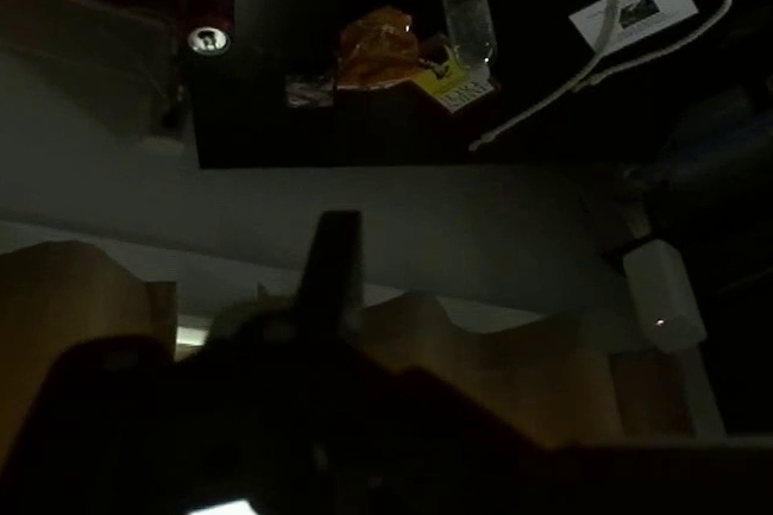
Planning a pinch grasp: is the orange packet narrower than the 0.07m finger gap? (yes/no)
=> No.
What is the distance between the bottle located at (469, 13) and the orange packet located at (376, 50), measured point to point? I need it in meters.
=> 0.15m.
